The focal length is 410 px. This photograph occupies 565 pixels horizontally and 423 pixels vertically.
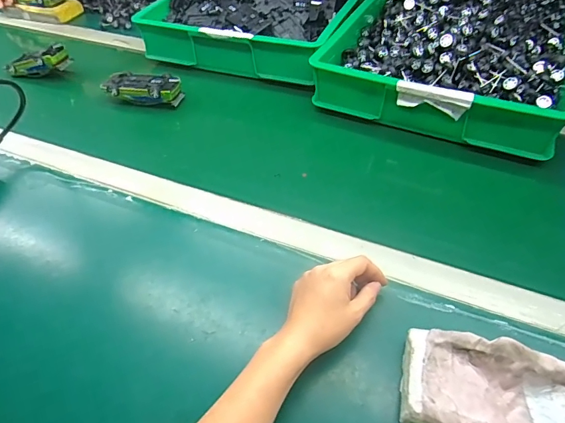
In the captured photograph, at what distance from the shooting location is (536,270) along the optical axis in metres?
0.451

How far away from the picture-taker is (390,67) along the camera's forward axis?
0.606 metres

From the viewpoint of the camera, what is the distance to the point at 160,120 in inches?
28.30

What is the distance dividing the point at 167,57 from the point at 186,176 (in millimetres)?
315

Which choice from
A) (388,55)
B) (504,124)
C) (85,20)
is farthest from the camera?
(85,20)

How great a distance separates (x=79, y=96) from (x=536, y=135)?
2.638ft

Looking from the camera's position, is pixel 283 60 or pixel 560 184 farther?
pixel 283 60

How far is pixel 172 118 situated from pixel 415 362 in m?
0.575

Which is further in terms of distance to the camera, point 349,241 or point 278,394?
point 349,241

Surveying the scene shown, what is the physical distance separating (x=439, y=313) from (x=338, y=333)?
121 millimetres

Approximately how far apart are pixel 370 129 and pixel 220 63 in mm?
307

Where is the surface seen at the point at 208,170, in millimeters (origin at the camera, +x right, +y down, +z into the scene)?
(-107, -60, 595)

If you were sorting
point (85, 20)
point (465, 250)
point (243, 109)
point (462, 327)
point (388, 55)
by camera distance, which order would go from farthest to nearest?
1. point (85, 20)
2. point (243, 109)
3. point (388, 55)
4. point (465, 250)
5. point (462, 327)

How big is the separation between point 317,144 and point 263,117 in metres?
0.117

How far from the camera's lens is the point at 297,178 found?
0.563 meters

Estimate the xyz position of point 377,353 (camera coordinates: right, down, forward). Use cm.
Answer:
(9.2, 13.7, 39.4)

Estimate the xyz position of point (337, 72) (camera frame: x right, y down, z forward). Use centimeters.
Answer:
(8.3, -20.9, 60.6)

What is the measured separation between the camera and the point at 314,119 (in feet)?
2.176

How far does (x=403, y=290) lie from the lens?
1.405 feet

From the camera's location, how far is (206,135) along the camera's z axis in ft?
2.261

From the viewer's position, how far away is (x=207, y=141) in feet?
2.209

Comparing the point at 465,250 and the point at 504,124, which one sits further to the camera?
the point at 504,124

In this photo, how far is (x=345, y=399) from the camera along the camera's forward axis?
0.361m
